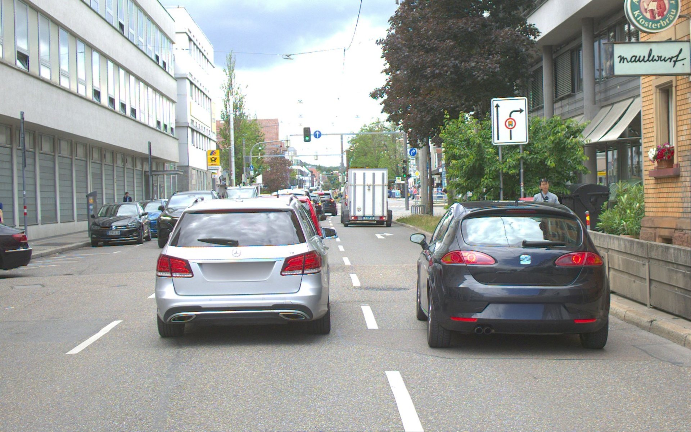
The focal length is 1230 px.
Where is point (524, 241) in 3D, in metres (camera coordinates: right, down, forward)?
(1.69, 0.28, 11.47)

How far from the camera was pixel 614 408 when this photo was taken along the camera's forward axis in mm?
8847

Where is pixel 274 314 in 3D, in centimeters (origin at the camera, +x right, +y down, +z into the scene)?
(-67, 100, 1210)

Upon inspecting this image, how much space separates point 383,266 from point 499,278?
13.8 metres

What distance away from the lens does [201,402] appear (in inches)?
358

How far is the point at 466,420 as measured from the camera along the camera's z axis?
328 inches

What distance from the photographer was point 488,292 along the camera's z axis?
11116 millimetres

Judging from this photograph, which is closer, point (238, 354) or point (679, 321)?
point (238, 354)

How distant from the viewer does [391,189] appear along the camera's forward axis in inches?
2052

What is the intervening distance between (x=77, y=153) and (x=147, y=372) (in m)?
41.3

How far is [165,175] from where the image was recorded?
7645 centimetres

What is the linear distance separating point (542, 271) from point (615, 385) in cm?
150

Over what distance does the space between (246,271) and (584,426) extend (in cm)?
477

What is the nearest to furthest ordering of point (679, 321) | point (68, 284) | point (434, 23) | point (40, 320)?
point (679, 321) → point (40, 320) → point (68, 284) → point (434, 23)

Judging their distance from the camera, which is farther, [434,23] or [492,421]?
[434,23]

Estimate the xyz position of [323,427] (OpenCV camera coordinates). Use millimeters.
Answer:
(-129, 1407, 8106)

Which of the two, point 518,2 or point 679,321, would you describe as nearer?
point 679,321

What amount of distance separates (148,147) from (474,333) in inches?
2136

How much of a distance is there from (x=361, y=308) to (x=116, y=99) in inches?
1633

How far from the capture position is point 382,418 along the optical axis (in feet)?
27.5

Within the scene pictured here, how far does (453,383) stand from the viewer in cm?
994

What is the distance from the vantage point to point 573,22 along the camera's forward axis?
141 ft

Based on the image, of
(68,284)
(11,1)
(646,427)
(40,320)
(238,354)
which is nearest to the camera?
(646,427)
